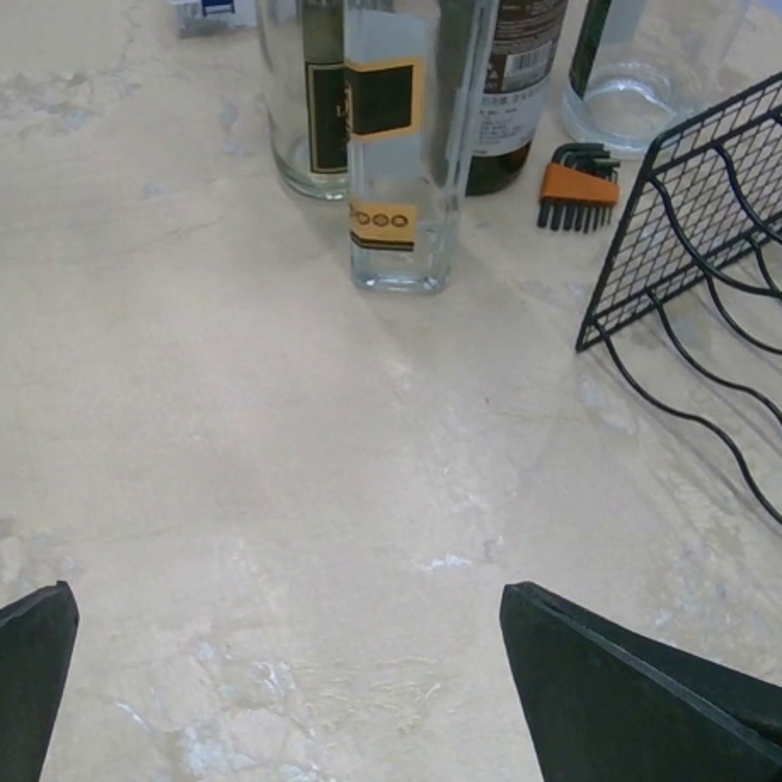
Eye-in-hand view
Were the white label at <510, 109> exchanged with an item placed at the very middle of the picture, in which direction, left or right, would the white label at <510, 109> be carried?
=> left
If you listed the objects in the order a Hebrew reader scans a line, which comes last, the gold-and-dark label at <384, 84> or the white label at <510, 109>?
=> the gold-and-dark label
